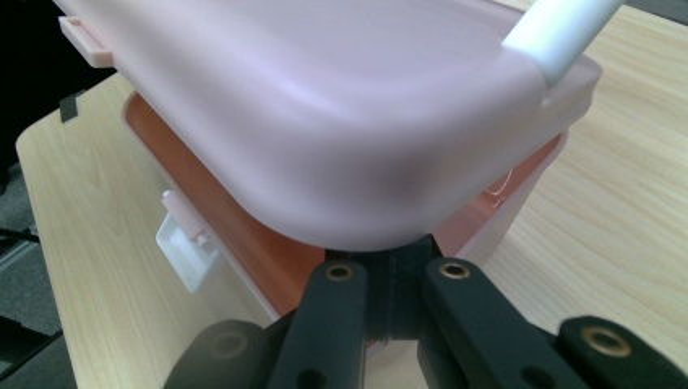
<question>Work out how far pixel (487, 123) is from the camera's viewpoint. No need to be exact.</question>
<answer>8 centimeters</answer>
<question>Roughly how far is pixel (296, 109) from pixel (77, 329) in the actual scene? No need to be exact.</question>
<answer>33 centimeters</answer>
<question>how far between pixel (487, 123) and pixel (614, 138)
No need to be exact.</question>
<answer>28 centimeters</answer>
